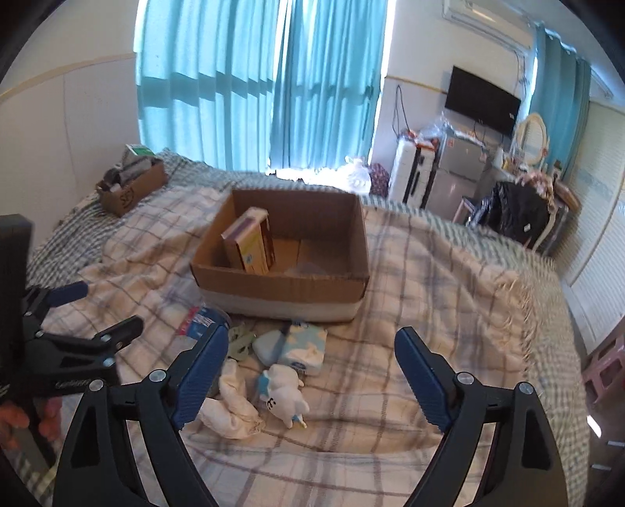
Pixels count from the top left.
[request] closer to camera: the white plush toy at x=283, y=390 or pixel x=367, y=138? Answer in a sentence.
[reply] The white plush toy at x=283, y=390 is the nearer one.
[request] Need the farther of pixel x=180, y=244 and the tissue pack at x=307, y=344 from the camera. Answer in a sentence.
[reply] Pixel x=180, y=244 is further.
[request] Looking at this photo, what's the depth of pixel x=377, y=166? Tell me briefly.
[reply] About 1.89m from the camera.
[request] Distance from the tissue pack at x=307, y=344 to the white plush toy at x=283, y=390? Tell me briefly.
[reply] About 0.07m, straight-line.
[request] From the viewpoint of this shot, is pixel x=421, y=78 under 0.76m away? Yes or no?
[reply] no
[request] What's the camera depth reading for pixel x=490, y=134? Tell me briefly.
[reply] Somewhere near 1.50m.
